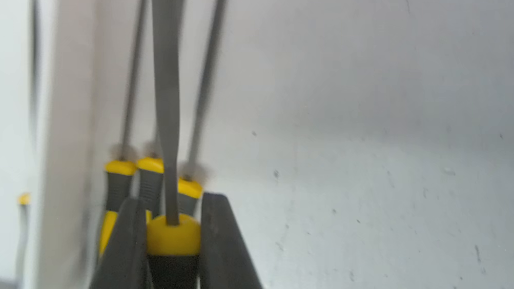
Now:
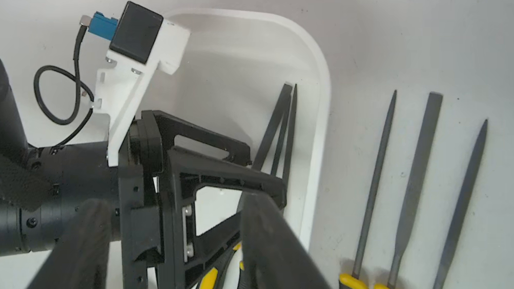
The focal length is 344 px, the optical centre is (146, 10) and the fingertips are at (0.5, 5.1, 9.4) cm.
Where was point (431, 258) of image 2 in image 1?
[190, 111]
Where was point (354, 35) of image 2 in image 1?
out of view
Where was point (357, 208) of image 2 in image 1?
[121, 89]
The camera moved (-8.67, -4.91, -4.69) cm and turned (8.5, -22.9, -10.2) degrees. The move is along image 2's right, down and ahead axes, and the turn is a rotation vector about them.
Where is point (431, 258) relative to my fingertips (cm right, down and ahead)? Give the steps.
Same point in image 1: (190, 111)
Lens distortion: small
Corrected for the turn = (190, 111) rotated by (-8.5, 22.9, 10.2) degrees = (324, 210)
Shift in x = 324 - 431 = -107 px
Pixels from centre = 324 - 146 = 178 px
Depth = (focal length * move right - pixels from centre * move ahead) / shift = (344 * (-8.67) - 178 * (-4.69)) / (-107) = (-2982.48 - (-834.82)) / (-107) = -2147.66 / (-107) = 20.1 cm
Right of the camera: about 16.7 cm
Down from the camera: about 13.6 cm
From the fingertips = (right, down, depth) - fingertips = (16.7, 13.6, 20.1) - (0.5, 5.1, 9.4) = (16.2, 8.5, 10.7) cm
Between the fingers? no
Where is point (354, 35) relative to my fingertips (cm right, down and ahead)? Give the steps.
Same point in image 1: out of view, so can't triangulate
Estimated depth: about 26.7 cm
Right of the camera: about 16.0 cm
Down from the camera: about 1.8 cm
From the fingertips = (right, down, depth) - fingertips = (16.0, 1.8, 26.7) - (0.5, 5.1, 9.4) = (15.5, -3.3, 17.3) cm
Between the fingers? no
